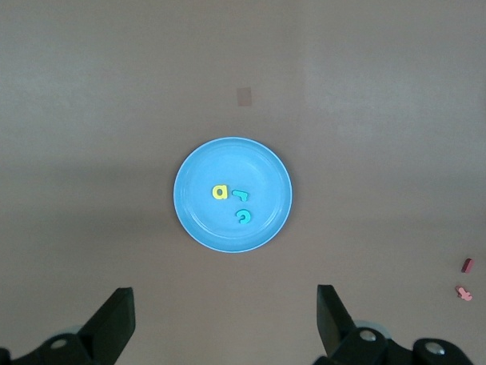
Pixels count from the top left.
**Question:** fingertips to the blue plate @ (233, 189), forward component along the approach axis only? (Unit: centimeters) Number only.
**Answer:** 37.5

